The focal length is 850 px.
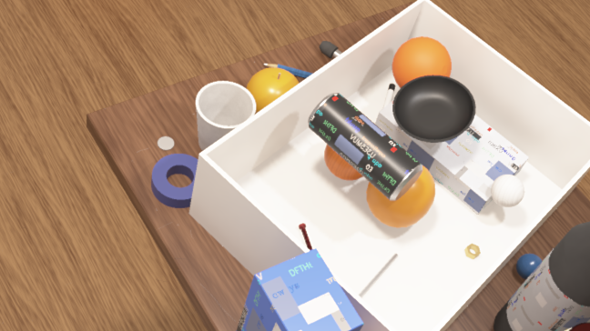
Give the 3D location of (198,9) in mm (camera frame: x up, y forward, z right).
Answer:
(450, 2435, -280)

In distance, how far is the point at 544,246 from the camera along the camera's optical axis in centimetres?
105.3

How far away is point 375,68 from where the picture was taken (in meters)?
1.134

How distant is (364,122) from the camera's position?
938mm

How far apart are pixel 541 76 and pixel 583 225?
5.936ft

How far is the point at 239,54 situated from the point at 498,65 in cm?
137.6

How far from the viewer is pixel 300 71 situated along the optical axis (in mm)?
1131

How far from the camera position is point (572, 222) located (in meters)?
1.084

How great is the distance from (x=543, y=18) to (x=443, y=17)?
1.748 metres

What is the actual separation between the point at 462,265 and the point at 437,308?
0.234ft

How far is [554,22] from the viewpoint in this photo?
2.703m

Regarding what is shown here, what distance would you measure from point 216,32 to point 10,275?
0.906 meters

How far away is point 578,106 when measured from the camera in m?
2.503

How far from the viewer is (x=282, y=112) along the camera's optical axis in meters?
0.978

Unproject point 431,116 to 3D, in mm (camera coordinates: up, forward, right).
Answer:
(59, 1028, 166)

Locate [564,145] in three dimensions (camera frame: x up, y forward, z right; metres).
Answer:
(0.026, 1.063, 0.341)

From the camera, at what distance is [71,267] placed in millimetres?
1906
